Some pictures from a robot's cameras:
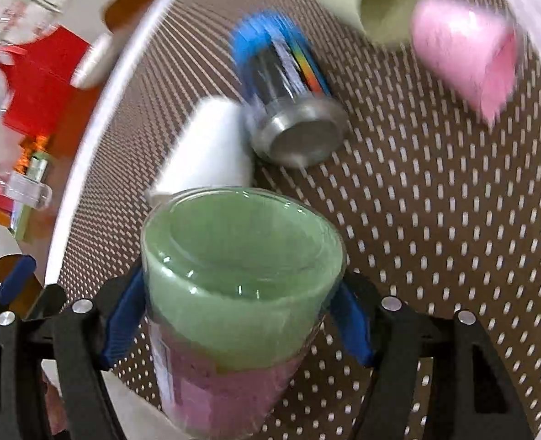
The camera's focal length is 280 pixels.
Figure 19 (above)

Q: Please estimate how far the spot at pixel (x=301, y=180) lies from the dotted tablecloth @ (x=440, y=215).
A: 3.8 in
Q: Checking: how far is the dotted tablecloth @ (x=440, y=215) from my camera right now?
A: 5.5 in
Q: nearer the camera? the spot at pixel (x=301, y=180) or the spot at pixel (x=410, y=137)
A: The spot at pixel (x=410, y=137)
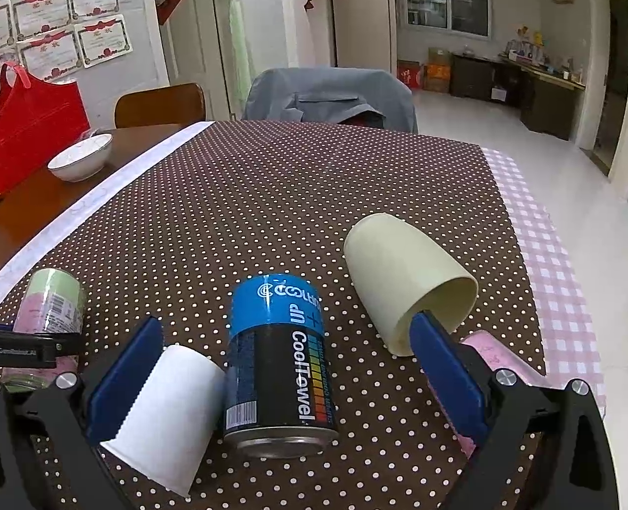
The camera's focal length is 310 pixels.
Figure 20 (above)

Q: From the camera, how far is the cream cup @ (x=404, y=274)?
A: 7.7 in
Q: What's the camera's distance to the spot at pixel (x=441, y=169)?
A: 17.6 in
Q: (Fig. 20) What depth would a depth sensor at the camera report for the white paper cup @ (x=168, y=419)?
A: 5.4 in
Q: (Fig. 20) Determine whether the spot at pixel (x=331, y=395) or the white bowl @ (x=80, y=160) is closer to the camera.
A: The spot at pixel (x=331, y=395)
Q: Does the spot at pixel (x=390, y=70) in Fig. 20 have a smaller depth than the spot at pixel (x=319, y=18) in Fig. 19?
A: No
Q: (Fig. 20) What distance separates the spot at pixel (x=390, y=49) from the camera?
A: 114.7 in
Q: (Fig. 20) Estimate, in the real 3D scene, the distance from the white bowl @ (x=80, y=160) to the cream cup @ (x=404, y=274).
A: 24.1 in
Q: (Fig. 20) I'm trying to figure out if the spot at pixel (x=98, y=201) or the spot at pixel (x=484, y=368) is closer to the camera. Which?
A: The spot at pixel (x=484, y=368)
